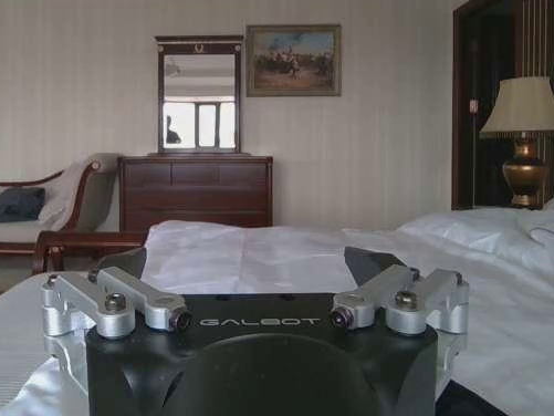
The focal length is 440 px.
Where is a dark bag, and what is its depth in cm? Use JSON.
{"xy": [16, 205], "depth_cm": 320.1}
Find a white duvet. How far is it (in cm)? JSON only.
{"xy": [516, 363], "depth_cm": 63.6}
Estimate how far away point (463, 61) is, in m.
3.537
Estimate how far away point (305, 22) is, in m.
3.704
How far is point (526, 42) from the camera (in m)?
2.693
